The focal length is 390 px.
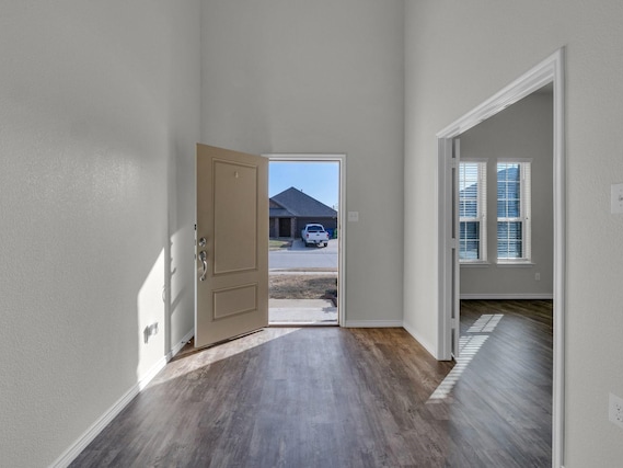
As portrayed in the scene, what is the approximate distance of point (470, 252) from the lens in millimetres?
6642

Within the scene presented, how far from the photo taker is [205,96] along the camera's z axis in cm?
454

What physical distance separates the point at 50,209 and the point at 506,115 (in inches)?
263

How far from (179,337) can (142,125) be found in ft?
6.77

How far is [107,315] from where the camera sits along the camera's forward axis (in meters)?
2.41

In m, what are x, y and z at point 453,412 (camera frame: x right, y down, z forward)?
(0.93, 1.17, 2.57)

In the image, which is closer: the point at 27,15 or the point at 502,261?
the point at 27,15

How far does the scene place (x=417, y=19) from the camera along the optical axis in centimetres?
416

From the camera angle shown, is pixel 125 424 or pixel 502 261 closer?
pixel 125 424

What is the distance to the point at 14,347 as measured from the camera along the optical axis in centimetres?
165

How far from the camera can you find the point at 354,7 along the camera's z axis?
4604 mm

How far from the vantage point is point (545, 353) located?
379 cm

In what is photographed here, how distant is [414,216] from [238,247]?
1.96 metres

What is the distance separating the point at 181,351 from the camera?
12.5 feet

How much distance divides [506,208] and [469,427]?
509 cm

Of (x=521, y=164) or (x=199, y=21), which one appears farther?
(x=521, y=164)

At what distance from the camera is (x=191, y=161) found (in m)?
4.12

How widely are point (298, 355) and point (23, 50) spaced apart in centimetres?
299

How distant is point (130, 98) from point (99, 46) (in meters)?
0.47

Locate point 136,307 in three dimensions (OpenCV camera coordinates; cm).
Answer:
(-129, 54, 283)

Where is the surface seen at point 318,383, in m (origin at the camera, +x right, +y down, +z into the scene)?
(0.05, 1.16, 3.04)

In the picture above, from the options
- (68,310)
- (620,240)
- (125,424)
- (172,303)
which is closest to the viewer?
(620,240)

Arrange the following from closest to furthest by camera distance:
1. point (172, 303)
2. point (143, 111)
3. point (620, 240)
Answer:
point (620, 240)
point (143, 111)
point (172, 303)
